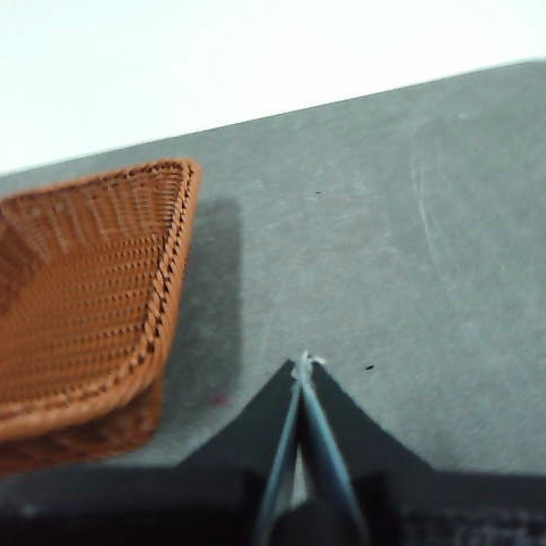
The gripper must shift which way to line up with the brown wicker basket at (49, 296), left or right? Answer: Left.
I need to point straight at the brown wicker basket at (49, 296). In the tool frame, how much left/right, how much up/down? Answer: 7.8 inches left and 3.6 inches down.
